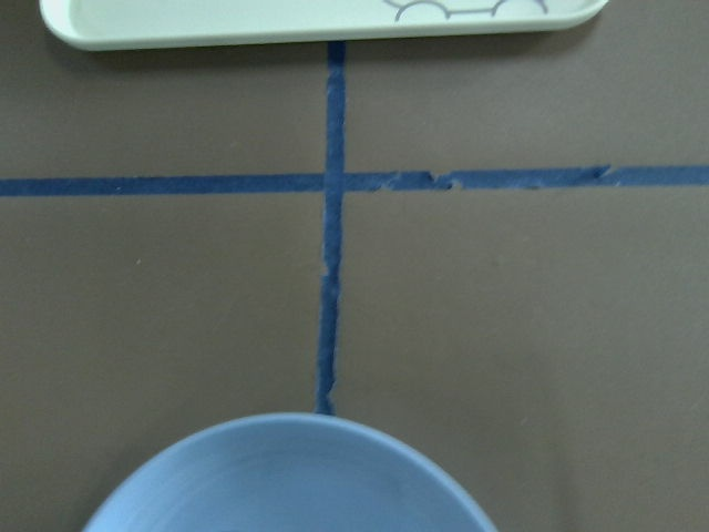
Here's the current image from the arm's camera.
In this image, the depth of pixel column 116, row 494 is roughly 21.2cm.
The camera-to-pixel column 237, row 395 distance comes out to 24.3cm.
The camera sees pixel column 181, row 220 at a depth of 26.3cm.
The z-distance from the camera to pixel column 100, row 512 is 21.2cm.
